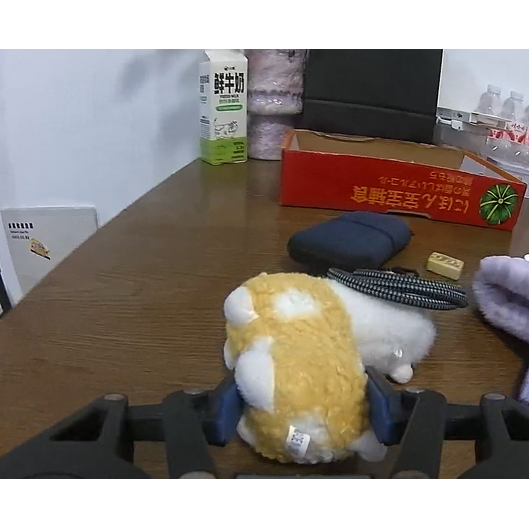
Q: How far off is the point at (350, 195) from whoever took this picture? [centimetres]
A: 42.6
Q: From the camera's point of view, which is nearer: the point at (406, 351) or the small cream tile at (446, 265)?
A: point at (406, 351)
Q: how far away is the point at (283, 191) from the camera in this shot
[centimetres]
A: 43.6
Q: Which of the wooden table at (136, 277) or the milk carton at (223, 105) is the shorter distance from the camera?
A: wooden table
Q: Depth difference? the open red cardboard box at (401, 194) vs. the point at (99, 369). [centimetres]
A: 21.8
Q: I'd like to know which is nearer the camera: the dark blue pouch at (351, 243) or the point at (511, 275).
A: point at (511, 275)
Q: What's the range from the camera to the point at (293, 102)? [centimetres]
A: 64.2
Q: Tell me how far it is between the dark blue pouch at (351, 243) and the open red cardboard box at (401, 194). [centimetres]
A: 17.4
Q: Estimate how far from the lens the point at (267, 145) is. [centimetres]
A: 68.6
